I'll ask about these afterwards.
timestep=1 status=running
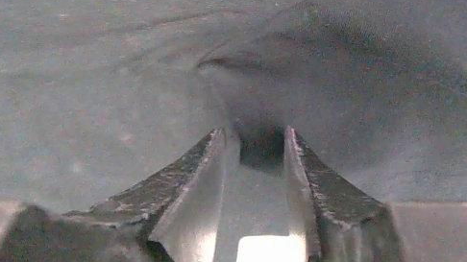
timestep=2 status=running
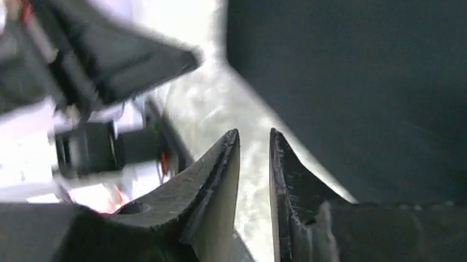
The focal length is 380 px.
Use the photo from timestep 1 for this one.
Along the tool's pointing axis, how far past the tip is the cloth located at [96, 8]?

Ignoring sideways offset, the cloth located at [96, 8] is ahead of the fingertips along the tool axis by 29 mm.

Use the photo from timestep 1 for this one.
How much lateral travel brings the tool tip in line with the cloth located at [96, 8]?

The left/right displacement of the cloth located at [96, 8] relative to the tool tip is 57 mm to the left.

